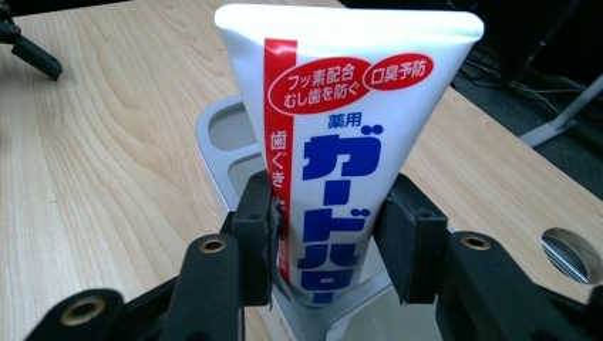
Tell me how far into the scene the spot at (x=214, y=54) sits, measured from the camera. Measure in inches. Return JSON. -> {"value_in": 14.8}
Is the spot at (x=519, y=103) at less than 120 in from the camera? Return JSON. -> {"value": true}
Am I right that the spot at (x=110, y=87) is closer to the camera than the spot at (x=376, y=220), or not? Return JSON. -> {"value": false}
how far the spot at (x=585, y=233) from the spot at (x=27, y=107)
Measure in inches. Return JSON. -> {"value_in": 20.9}
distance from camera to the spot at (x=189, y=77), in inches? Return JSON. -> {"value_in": 13.6}
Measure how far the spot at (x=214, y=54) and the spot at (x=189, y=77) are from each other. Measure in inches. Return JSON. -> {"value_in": 2.0}
